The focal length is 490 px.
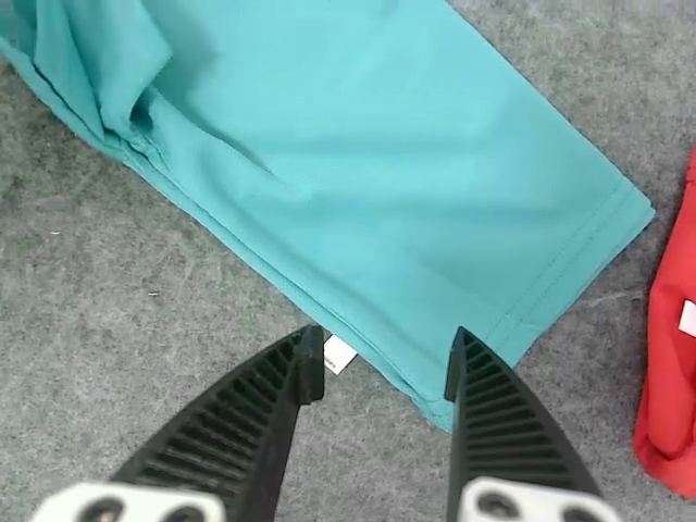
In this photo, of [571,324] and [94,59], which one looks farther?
[571,324]

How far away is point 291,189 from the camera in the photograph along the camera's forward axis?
0.210 metres

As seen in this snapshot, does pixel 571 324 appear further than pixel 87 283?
Yes

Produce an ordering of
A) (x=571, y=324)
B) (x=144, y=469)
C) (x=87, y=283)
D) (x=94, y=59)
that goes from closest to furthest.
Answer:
(x=144, y=469) < (x=94, y=59) < (x=87, y=283) < (x=571, y=324)

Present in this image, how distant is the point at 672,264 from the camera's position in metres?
0.226

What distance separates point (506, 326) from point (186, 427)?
6.65 inches

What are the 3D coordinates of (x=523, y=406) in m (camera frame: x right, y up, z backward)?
(0.034, -0.030, -0.101)

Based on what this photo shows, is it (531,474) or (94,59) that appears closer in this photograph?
(531,474)

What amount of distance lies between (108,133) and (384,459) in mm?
185

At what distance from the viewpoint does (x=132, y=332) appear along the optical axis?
0.213 meters

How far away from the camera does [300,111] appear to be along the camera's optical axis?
0.211 metres

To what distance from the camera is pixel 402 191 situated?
22.0 cm

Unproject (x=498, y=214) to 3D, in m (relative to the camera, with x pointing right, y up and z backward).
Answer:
(0.065, 0.022, -0.227)

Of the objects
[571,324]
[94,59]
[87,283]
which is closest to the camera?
[94,59]

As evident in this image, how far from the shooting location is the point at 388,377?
0.730ft

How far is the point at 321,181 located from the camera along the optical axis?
8.38 inches

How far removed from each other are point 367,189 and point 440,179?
3.5 centimetres

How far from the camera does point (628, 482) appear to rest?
0.812 feet

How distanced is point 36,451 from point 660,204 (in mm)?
308

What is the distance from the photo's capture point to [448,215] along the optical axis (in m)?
0.225

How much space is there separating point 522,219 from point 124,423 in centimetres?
20.1

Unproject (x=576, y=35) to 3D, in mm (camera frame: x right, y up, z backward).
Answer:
(101, 104, -227)
